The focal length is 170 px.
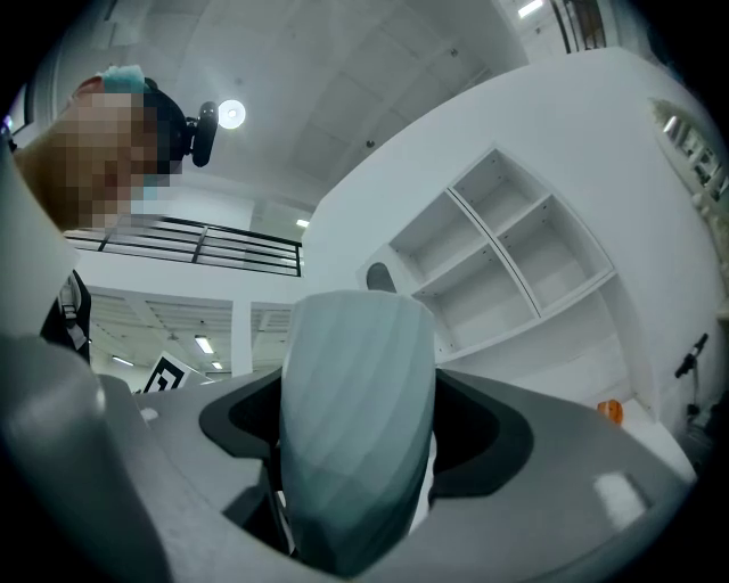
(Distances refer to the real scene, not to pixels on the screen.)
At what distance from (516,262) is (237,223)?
145.46 inches

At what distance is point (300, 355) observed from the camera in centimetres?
7.8

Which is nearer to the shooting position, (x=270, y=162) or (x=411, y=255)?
(x=411, y=255)

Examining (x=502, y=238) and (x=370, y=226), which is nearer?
(x=502, y=238)

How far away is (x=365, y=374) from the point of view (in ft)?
0.221

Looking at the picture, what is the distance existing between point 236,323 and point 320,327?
6.716 feet

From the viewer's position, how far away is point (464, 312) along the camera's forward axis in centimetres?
78.4

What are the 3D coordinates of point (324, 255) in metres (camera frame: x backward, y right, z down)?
(-2.031, -0.494, -0.407)

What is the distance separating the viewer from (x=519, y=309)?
1.932 feet

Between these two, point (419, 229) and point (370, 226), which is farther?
point (370, 226)

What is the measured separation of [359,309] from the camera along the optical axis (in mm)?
76

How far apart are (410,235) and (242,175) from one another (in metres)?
3.757

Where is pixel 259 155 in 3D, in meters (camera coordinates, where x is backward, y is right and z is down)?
(-2.568, -2.083, -2.640)

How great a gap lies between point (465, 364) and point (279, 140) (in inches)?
167.30

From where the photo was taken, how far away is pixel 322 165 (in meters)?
3.239

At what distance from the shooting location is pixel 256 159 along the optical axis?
262.2 centimetres

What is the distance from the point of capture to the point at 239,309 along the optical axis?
166.9cm

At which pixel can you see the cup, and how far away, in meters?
[355,427], 0.061 meters
